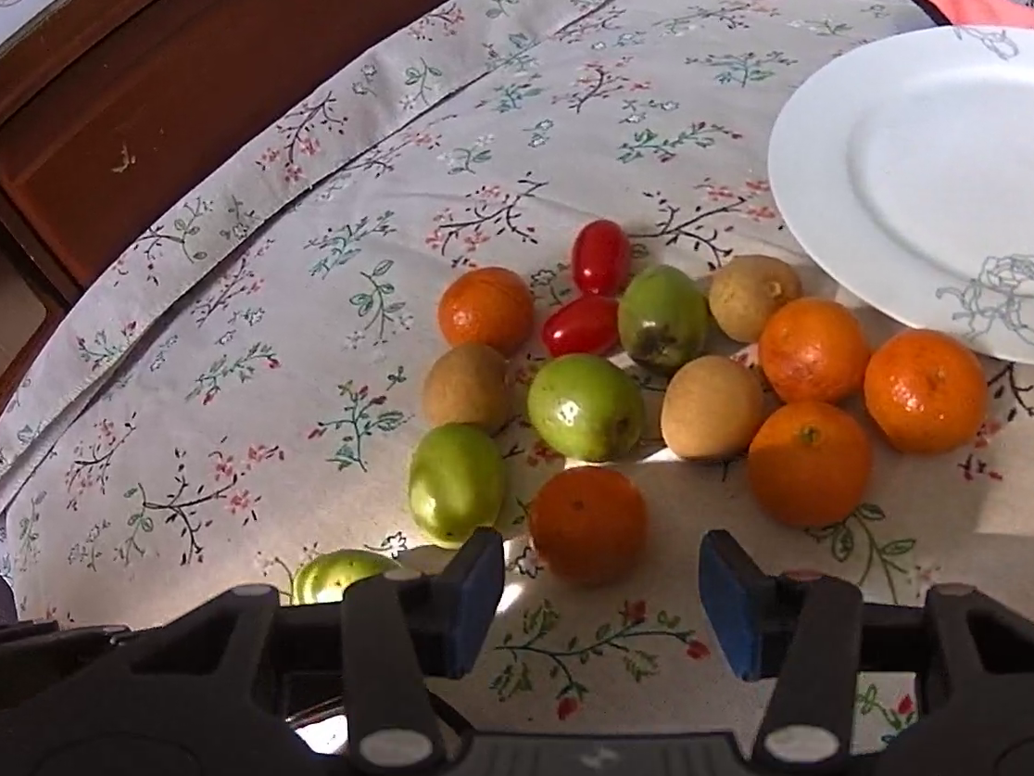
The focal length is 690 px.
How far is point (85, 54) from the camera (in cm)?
25.1
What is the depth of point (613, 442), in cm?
18.3
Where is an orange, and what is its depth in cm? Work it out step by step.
Location: (810, 451)
Edges: (809, 401), (809, 527)
Size in the image = 527 − 401 = 126 px
Actual size ≈ 3.0 cm
Depth = focal length × actual size / size in the image = 690 × 3.0 / 126 = 16.4 cm
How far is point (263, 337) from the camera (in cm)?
27.8
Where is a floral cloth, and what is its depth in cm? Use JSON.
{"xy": [218, 422], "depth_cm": 25.1}
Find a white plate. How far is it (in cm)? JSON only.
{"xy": [1015, 192], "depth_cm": 21.5}
